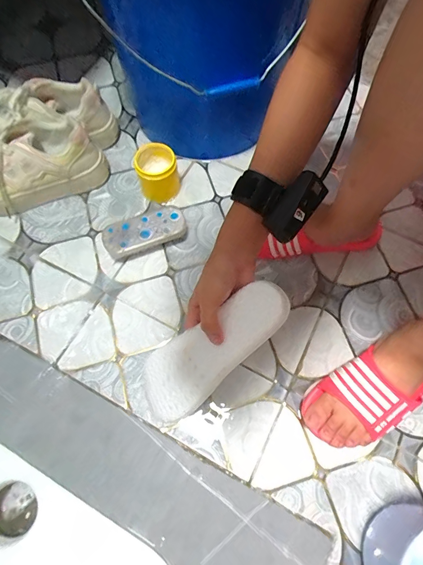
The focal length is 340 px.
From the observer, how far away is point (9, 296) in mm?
508

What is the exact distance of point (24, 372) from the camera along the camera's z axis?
465 millimetres

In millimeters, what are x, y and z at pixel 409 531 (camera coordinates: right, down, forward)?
(223, 280, 378)

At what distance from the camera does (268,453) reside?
1.402 feet

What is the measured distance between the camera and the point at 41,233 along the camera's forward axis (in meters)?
0.55

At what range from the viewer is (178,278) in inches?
20.35

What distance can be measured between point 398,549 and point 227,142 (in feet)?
1.98

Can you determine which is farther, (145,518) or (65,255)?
(65,255)

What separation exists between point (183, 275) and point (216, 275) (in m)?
0.18

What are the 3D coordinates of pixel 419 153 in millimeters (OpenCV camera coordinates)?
(182, -112, 294)

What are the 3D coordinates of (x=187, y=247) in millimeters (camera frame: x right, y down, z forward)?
(-39, -56, 538)

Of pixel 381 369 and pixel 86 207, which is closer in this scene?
pixel 381 369

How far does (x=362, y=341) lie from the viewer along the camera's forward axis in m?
0.48

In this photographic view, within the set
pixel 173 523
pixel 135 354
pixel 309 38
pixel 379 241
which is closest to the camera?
pixel 309 38

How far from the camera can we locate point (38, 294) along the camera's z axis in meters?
0.50

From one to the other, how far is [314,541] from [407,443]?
0.17 m

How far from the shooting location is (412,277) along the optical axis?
51.6cm

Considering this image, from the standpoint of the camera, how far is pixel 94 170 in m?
0.56

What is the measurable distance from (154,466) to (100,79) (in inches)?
27.23

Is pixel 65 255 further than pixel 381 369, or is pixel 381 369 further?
pixel 65 255

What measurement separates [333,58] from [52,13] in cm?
68.7

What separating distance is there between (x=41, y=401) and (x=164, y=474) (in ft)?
0.64

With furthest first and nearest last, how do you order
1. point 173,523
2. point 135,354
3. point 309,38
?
point 135,354
point 173,523
point 309,38
